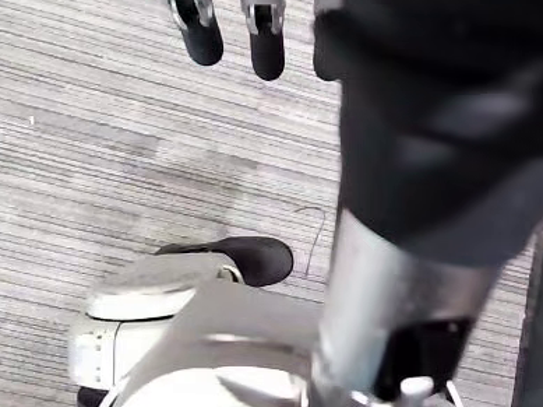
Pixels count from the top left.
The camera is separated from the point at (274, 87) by 0.604 metres.
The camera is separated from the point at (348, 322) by 0.089 metres.
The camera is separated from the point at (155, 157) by 0.592 metres.
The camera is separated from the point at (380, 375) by 0.091 metres.
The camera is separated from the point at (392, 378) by 0.091 metres.
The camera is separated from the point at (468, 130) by 0.058 metres.
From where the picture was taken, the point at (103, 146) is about 0.591 metres away.
